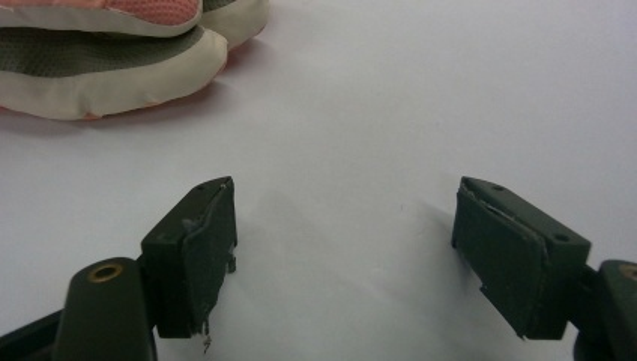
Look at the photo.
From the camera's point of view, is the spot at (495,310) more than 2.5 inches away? yes
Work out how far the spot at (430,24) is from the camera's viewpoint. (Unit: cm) About 17 centimetres from the camera.
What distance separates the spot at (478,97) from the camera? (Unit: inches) Estimated at 6 inches.
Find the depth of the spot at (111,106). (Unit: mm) I'd estimate 130 millimetres.
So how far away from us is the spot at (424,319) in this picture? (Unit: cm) Approximately 10 centimetres.
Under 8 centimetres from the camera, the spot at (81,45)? no
